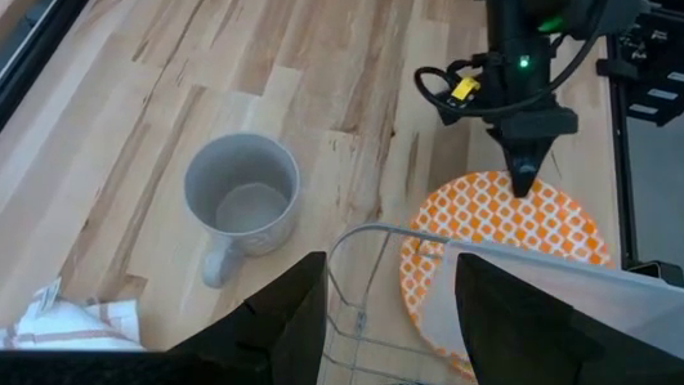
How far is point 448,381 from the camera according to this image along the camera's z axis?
40.0cm

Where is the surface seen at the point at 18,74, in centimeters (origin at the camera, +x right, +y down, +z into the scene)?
(-39.9, -14.6, 51.0)

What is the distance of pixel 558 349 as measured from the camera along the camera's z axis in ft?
0.193

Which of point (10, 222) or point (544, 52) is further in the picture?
point (10, 222)

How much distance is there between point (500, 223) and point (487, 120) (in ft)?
0.386

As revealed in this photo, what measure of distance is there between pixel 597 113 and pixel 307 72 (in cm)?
39.2

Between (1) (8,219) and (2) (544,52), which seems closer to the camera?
(2) (544,52)

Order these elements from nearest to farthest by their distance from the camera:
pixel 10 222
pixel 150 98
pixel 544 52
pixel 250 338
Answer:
pixel 250 338
pixel 544 52
pixel 10 222
pixel 150 98

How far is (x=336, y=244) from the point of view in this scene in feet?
1.433

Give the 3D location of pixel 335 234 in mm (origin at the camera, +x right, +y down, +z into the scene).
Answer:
(-7, 47, 460)

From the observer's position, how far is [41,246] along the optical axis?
0.431m

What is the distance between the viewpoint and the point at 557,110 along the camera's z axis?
35.5 cm

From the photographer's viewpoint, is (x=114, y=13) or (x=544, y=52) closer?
(x=544, y=52)

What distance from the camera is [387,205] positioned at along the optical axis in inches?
18.85

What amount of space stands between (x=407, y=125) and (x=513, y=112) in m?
0.170

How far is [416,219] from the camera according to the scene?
1.493ft

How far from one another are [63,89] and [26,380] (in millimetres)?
593

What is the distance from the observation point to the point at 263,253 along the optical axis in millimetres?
432

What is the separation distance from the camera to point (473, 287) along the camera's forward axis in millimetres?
88

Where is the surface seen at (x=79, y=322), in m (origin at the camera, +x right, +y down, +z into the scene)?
(-0.219, 0.108, 0.341)

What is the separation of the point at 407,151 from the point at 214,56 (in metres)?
0.285

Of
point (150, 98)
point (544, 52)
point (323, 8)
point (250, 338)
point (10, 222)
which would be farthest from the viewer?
point (323, 8)

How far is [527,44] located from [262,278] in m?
0.343
